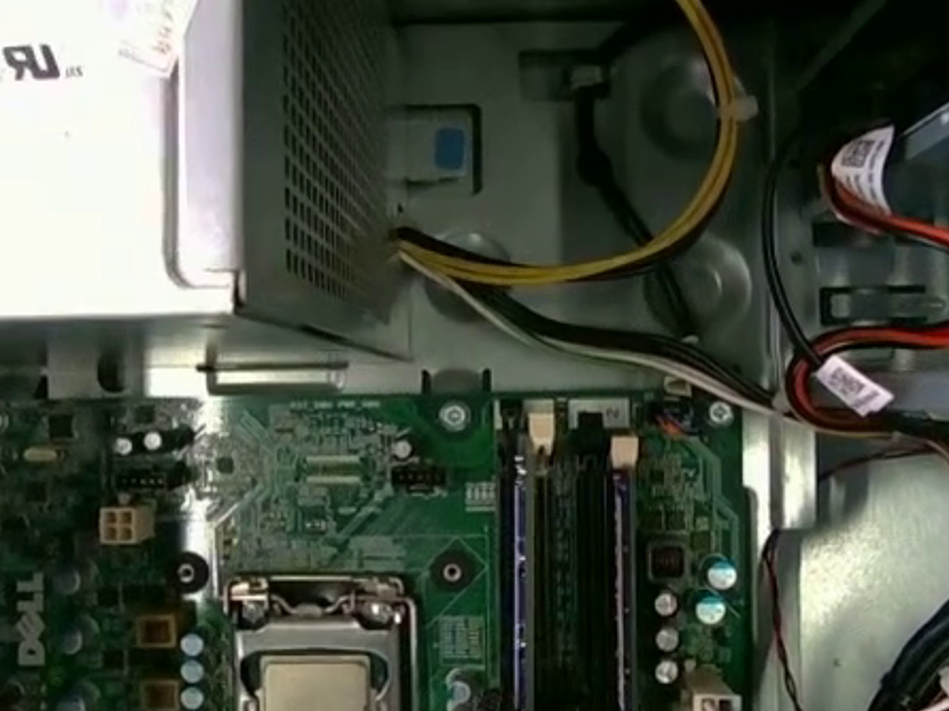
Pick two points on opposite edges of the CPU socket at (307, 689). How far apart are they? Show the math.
Actual span ≈ 4.7 cm
Opposite edges: (239, 694), (409, 684)
Span in pixels = √((409 − 239)² + (694 − 684)²) = 170 px
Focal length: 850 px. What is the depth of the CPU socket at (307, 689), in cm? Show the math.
Depth = focal length × actual span / span in pixels = 850 × 4.7 / 170 = 23.5 cm
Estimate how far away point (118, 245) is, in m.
0.094
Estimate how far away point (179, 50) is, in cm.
9.4
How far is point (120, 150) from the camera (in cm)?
9.4
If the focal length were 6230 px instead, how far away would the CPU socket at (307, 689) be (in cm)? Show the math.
Depth = focal length × actual span / span in pixels = 6230 × 4.7 / 170 = 172.2 cm
